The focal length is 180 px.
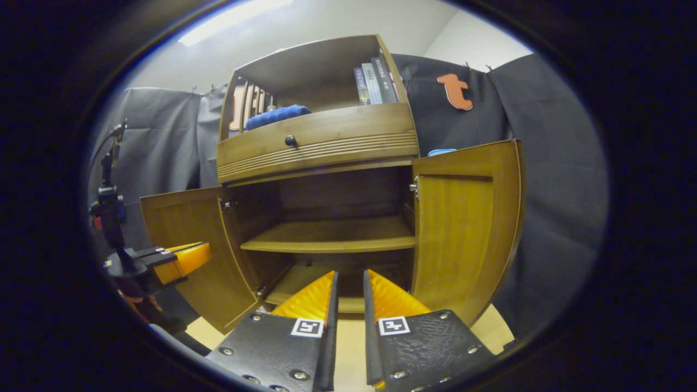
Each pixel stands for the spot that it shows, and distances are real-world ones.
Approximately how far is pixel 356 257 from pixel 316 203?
1.095 feet

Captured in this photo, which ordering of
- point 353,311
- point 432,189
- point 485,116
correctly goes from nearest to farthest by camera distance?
point 432,189 < point 353,311 < point 485,116

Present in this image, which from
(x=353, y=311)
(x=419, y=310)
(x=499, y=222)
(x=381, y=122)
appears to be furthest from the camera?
(x=353, y=311)

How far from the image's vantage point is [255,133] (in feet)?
1.301

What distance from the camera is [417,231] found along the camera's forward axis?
37.7 centimetres

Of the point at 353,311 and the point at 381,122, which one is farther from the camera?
the point at 353,311

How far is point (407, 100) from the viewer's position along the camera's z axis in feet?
1.152

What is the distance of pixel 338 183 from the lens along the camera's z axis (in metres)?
0.734

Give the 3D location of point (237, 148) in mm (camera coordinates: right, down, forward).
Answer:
(-312, -162, 401)

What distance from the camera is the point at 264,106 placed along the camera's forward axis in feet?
2.395

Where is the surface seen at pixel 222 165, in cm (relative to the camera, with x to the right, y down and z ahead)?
(-36.9, -11.5, 40.7)

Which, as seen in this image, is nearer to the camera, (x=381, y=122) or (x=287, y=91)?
(x=381, y=122)

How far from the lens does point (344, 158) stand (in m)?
0.365

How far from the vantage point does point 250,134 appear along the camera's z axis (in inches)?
15.66

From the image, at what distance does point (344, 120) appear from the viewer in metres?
0.366

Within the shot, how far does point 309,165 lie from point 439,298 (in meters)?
0.405

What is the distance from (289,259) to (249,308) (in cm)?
38.8

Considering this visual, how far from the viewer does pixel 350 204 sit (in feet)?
2.396

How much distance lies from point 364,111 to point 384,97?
167 millimetres

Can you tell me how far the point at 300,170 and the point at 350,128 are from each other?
0.158 m

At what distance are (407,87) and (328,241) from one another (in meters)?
0.941

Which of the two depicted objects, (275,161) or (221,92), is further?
(221,92)

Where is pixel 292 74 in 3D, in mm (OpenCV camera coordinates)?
(-273, -688, 610)
